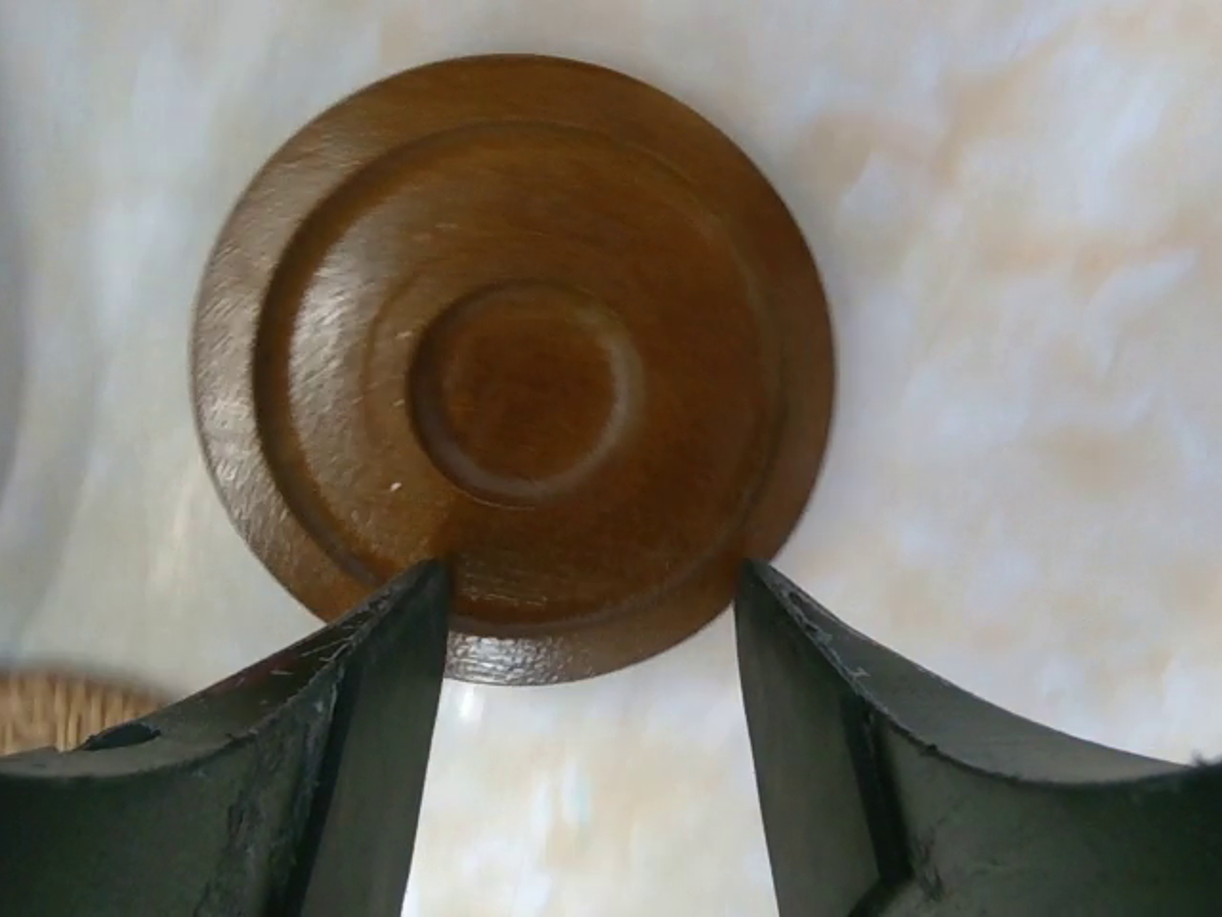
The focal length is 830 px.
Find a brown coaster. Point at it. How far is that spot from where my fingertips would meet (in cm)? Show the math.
Where the fingertips would meet: at (589, 578), depth ≈ 14.9 cm
Brown coaster: at (512, 325), depth ≈ 14.5 cm
Ahead = object depth - fingertip depth = 14.5 - 14.9 = -0.4 cm
Right of the fingertips ≈ -1.3 cm
Down from the fingertips ≈ -4.5 cm
Straight-line distance = sqrt(ahead^2 + right^2 + down^2) = sqrt((-0.4)^2 + (-1.3)^2 + (-4.5)^2) = 4.7 cm
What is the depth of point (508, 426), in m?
0.149
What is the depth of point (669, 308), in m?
0.145
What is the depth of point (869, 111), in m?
0.143
